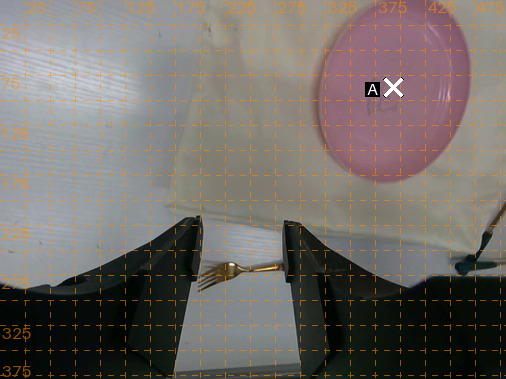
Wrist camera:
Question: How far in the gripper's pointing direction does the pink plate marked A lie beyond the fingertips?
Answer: about 24.0 cm

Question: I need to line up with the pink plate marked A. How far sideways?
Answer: right by 16.6 cm

